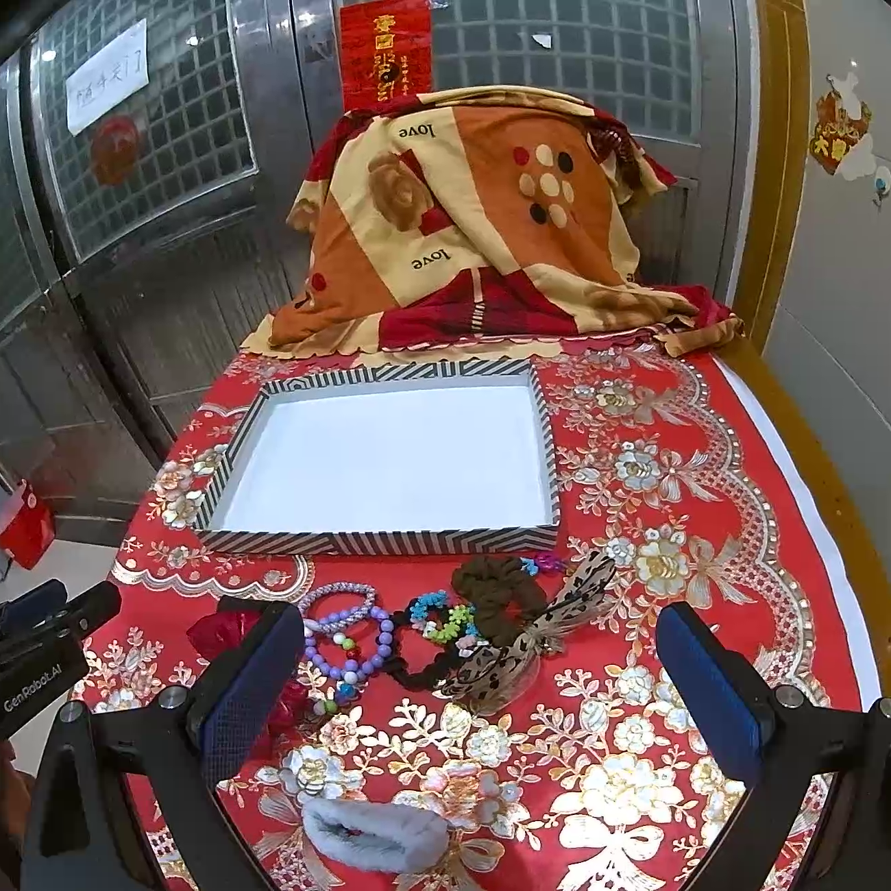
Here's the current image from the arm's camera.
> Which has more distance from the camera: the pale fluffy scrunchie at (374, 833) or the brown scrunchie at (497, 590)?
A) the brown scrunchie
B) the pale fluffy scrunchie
A
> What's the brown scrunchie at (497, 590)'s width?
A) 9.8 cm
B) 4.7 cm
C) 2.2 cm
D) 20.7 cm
B
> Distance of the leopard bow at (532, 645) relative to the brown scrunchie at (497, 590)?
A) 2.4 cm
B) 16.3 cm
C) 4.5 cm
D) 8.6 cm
C
